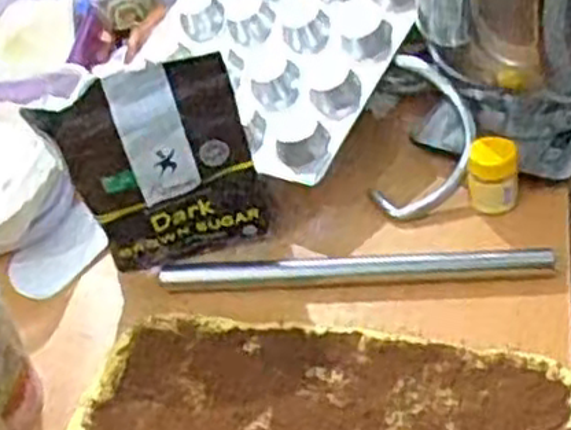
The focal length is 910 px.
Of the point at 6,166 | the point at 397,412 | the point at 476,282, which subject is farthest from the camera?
the point at 6,166

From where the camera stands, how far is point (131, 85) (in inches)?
28.41

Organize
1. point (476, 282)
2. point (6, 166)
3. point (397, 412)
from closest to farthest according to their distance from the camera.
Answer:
point (397, 412)
point (476, 282)
point (6, 166)

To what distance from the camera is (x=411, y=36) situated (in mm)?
907

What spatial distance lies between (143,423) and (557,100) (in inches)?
18.50

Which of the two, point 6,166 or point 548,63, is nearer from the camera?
point 548,63

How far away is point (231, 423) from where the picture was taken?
2.310 ft

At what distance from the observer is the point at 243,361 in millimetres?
748

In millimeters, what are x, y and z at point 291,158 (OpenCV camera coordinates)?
(6, -52, 838)

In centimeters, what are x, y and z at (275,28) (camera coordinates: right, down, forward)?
(-1.1, -20.2, 97.1)

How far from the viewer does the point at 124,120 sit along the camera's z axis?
742mm

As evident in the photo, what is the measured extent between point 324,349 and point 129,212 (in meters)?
0.206

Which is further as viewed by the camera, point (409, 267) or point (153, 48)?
point (153, 48)

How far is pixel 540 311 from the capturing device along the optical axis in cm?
75.0

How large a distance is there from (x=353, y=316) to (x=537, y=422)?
0.580 feet

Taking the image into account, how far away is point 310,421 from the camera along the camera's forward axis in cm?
69.3

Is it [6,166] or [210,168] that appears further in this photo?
[6,166]

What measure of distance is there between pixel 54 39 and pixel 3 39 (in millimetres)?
69

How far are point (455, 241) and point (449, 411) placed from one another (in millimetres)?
178

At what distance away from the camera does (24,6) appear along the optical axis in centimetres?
112.2

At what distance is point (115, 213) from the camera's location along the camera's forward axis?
78.7 centimetres

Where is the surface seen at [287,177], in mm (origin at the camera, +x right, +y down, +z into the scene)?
(2, -34, 837)

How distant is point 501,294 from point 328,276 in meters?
0.148
